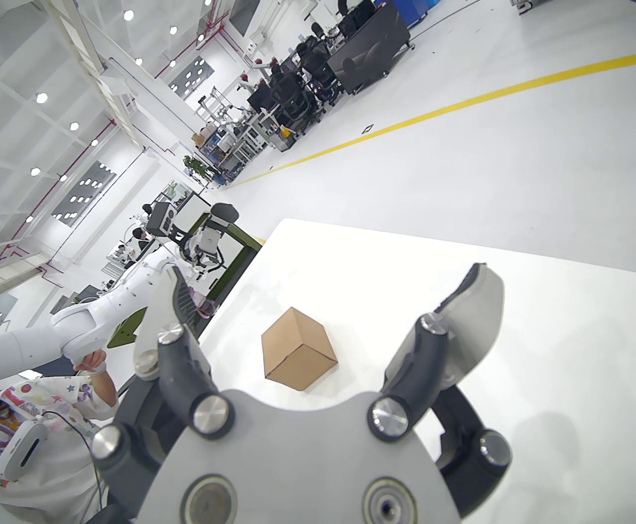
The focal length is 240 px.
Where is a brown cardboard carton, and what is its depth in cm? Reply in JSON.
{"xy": [299, 354], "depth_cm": 34.3}
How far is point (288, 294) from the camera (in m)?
0.569
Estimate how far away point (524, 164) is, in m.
1.014
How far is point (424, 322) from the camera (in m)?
0.076
